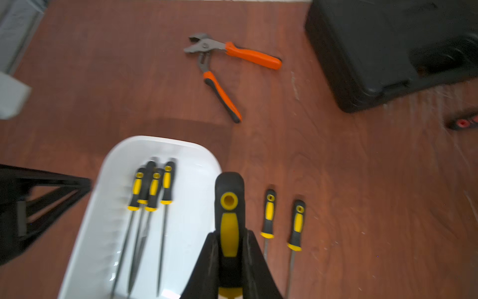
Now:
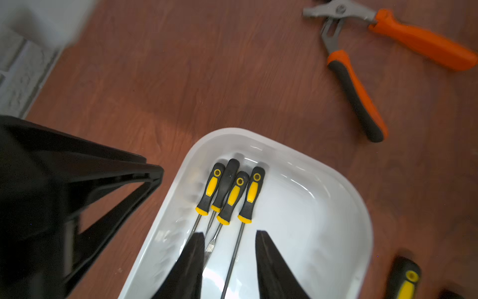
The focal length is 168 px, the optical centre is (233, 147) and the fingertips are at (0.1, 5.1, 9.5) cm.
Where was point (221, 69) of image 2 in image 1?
[135, 100]
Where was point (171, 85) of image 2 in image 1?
[97, 121]
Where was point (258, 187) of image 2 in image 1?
[171, 176]
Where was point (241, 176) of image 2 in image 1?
[156, 171]
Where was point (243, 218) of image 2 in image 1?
[164, 201]
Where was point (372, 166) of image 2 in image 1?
[243, 139]
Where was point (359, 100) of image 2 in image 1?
[222, 99]
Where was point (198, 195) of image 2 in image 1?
[128, 197]
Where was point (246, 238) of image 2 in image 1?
[171, 215]
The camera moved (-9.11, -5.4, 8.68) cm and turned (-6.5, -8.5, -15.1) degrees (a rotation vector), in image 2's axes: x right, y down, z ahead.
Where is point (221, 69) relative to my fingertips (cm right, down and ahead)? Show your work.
In image 1: (135, 100)
Lens distortion: small
Without the rotation = (135, 100) rotated by (6.5, 8.5, 15.1) degrees = (179, 62)
Shift in x = 179 - 221 = -42 px
Pixels from centre = 179 - 233 = -54 px
Depth = (focal length * move right - pixels from centre * move ahead) / shift = (168 * (-9.11) - (-54) * 8.68) / (-42) = (-1530.48 - (-468.72)) / (-42) = -1061.76 / (-42) = 25.3 cm
Right of the camera ~ -1.7 cm
Down from the camera ~ -11.0 cm
From the fingertips = (right, down, depth) - fingertips = (-1.7, -11.0, 25.3) - (0.1, 5.1, 9.5) = (-1.8, -16.1, 15.8) cm
Between the fingers? no
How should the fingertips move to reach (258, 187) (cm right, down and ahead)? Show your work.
In image 1: (171, 176)
Lens distortion: small
Without the rotation = (171, 176) rotated by (6.5, 8.5, 15.1) degrees = (196, 143)
Shift in x = 196 - 258 = -62 px
Pixels from centre = 196 - 233 = -37 px
Depth = (focal length * move right - pixels from centre * move ahead) / shift = (168 * (-9.11) - (-37) * 8.68) / (-62) = (-1530.48 - (-321.16)) / (-62) = -1209.32 / (-62) = 19.5 cm
Right of the camera ~ 3.0 cm
Down from the camera ~ 4.4 cm
From the fingertips = (right, down, depth) - fingertips = (3.0, 4.4, 19.5) - (0.1, 5.1, 9.5) = (2.9, -0.7, 10.0) cm
Between the fingers? no
